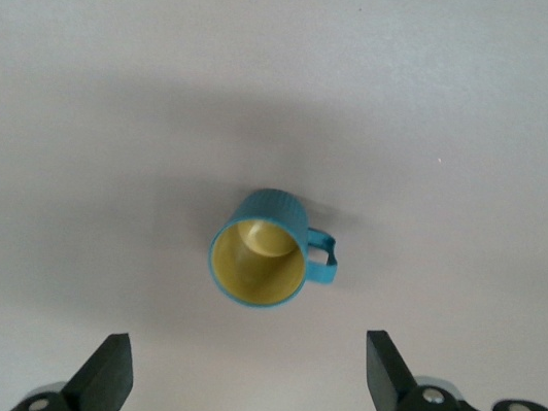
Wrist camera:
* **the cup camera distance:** 41.0 cm
